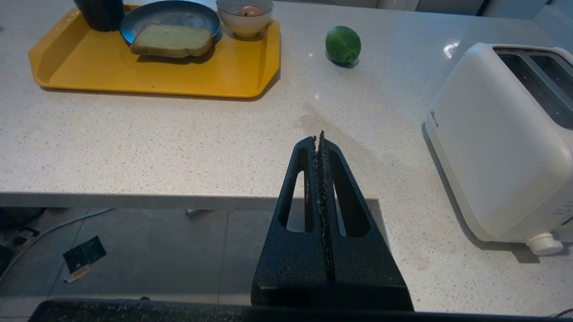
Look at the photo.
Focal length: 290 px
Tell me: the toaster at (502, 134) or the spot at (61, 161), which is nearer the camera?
Measured from the camera, the closer of the toaster at (502, 134) and the spot at (61, 161) is the toaster at (502, 134).
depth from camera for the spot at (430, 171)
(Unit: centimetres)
The camera is separated from the spot at (430, 171) by 43.5 centimetres.
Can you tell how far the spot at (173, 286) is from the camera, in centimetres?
The estimated depth of the spot at (173, 286) from the camera is 110.0 centimetres.
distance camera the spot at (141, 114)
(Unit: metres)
The spot at (141, 114) appears at a camera distance of 0.458 metres.
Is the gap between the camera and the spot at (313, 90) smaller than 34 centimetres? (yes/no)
no
